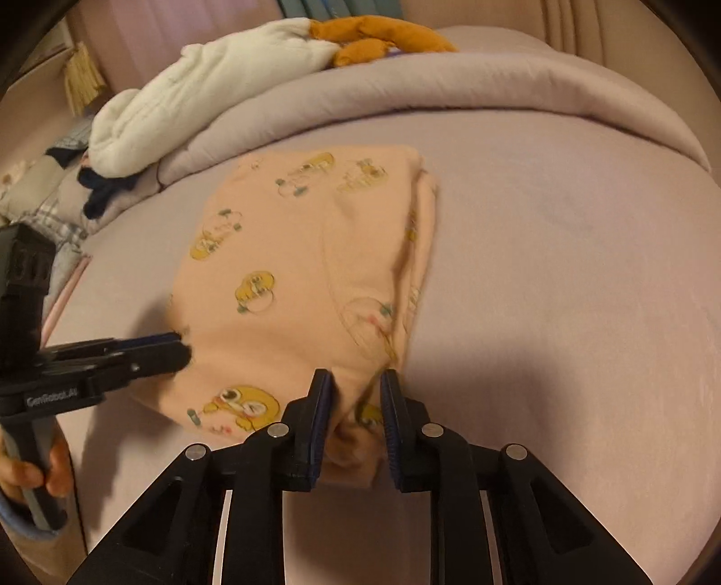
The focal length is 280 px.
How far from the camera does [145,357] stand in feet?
0.402

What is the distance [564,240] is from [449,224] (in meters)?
0.078

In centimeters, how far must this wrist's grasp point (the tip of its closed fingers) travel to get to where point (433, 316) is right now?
4.9

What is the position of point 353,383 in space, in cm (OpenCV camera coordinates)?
(-0.2, 3.0, 10.8)

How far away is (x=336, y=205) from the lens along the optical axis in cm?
15.2

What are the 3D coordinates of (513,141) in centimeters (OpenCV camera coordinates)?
(15.6, -17.0, 21.1)

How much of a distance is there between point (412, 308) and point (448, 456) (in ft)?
0.266

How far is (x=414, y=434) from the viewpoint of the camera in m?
0.077

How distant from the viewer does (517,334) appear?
11.7 cm

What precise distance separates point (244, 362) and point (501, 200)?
19.3 centimetres

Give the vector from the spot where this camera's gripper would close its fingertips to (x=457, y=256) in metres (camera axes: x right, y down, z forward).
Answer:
(0.055, -0.067, 0.022)

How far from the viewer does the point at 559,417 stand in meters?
0.091

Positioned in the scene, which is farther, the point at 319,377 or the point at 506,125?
the point at 506,125

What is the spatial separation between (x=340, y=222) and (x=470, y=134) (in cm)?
20.6

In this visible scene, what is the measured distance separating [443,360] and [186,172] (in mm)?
539

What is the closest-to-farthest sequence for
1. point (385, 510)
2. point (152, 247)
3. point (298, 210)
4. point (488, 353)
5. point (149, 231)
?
1. point (385, 510)
2. point (488, 353)
3. point (298, 210)
4. point (152, 247)
5. point (149, 231)

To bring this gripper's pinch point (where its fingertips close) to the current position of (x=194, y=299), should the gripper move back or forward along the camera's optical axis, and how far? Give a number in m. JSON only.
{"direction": "forward", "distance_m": 0.026}

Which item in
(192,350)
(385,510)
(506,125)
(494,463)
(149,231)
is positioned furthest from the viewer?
(149,231)

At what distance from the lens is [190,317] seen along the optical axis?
5.90 inches

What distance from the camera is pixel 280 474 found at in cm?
6.3

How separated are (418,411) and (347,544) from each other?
6.9 cm

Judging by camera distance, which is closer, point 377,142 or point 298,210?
point 298,210

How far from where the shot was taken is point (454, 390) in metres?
0.113

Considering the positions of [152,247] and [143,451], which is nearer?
[143,451]

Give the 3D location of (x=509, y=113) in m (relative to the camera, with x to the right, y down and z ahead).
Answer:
(0.193, -0.251, 0.251)

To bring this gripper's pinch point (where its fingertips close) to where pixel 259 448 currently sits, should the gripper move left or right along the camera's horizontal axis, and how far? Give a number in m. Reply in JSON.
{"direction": "left", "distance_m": 0.029}

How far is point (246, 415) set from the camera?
11.1 centimetres
